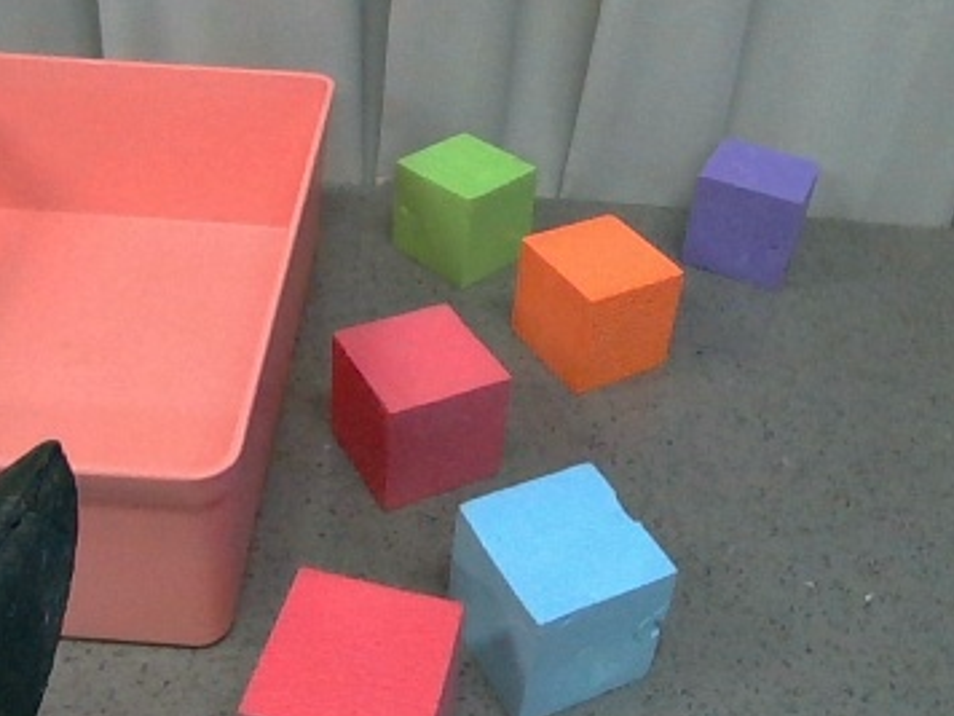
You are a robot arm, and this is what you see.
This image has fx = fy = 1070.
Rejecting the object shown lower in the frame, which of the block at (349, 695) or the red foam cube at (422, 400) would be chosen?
the red foam cube
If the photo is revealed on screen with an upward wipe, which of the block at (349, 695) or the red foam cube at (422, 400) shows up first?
the block
